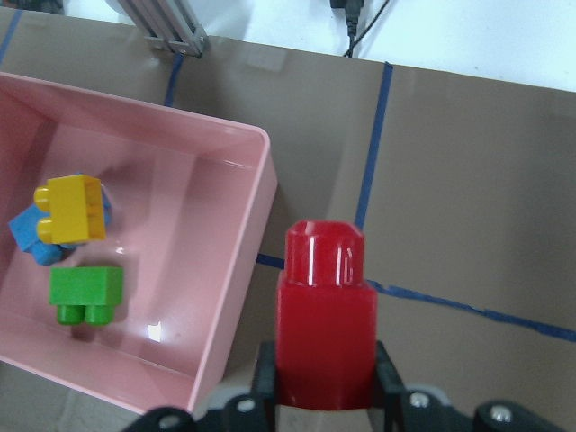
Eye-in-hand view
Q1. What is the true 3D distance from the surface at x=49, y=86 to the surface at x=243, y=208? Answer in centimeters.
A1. 21.0

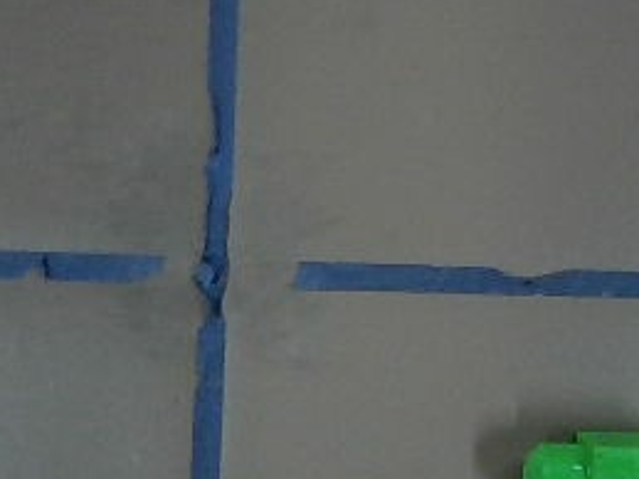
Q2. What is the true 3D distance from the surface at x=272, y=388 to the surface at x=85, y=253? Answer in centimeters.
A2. 7.9

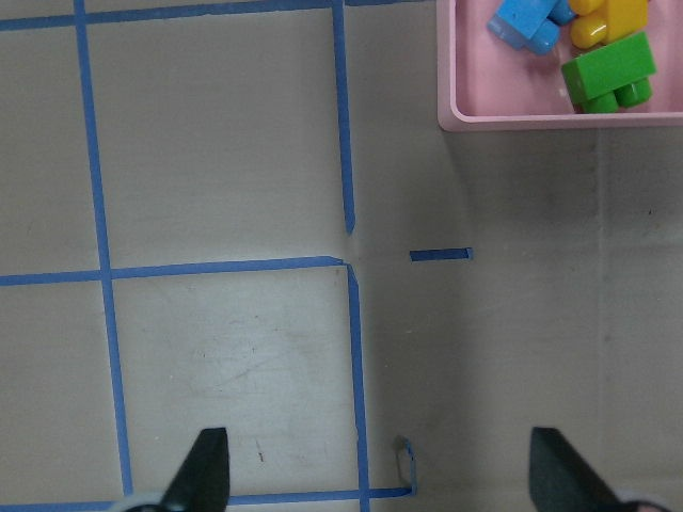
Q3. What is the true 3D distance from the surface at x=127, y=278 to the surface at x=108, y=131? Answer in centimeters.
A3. 14.0

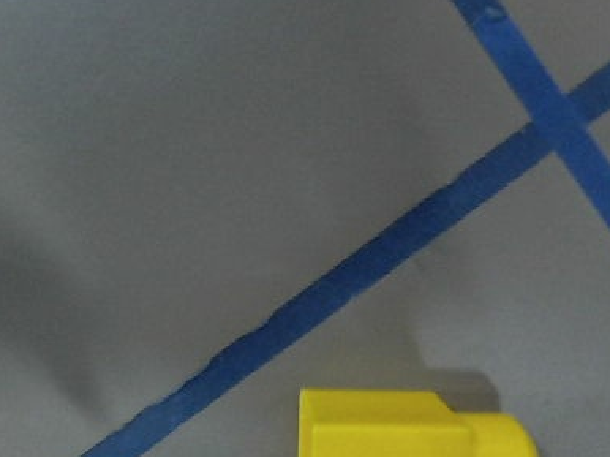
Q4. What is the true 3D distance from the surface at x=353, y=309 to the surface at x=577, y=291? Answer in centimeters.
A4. 6.0

